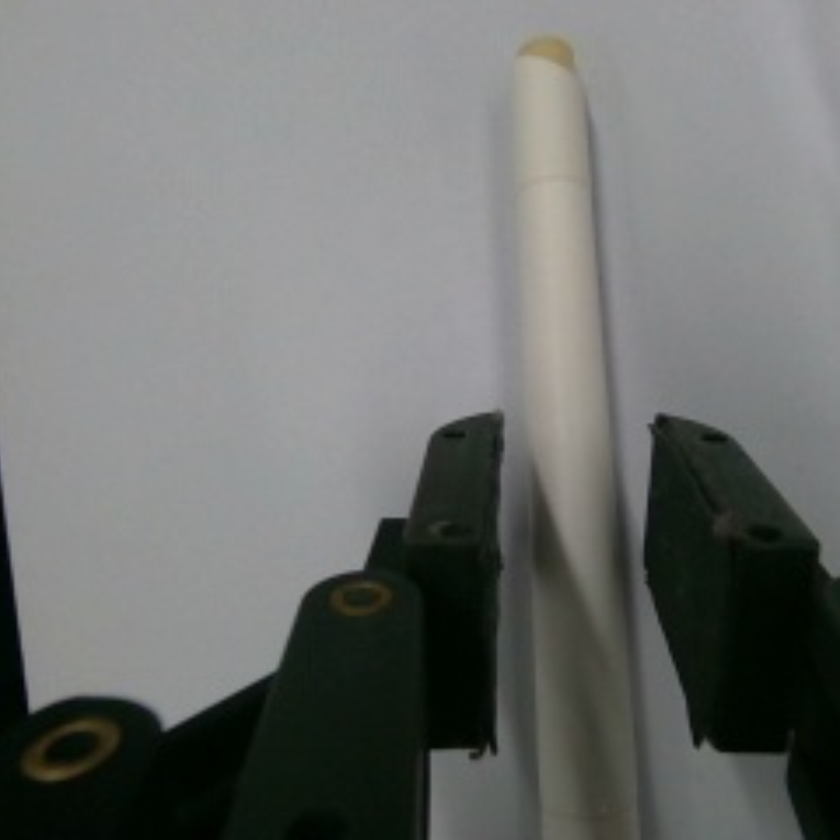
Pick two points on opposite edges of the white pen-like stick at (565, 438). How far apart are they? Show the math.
Real span ≈ 1.3 cm
Edge pixels: (526, 440), (613, 436)
Apparent span = √((613 - 526)² + (440 - 436)²) = 87 px
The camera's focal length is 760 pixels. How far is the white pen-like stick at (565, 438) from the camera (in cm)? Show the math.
Distance from the camera = focal length × real span / apparent span = 760 × 1.3 / 87 = 11.4 cm
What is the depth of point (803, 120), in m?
0.133
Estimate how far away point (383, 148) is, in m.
0.138
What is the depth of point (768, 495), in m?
0.075
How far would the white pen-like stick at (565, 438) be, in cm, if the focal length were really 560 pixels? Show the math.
Distance from the camera = focal length × real span / apparent span = 560 × 1.3 / 87 = 8.4 cm
